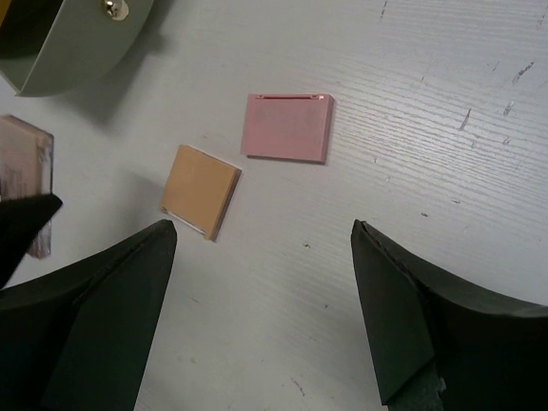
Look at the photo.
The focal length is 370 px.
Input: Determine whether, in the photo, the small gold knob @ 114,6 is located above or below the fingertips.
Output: Above.
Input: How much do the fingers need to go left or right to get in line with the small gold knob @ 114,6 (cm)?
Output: Left by 14.0 centimetres.
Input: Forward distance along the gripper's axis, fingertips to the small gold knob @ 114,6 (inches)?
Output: 9.7 inches.
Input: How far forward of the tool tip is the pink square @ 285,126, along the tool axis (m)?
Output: 0.146 metres.
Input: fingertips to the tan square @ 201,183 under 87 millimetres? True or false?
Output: False.
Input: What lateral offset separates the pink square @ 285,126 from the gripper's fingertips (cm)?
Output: Right by 1.1 centimetres.
